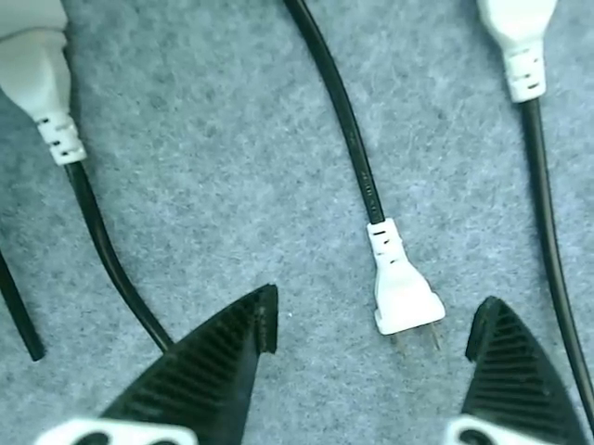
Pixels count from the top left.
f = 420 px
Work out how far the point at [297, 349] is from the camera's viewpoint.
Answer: 17.0 centimeters
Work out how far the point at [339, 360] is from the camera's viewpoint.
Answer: 17.0 centimeters
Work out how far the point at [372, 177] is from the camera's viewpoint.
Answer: 14.6 centimeters
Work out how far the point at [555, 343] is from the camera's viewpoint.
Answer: 16.3 centimeters
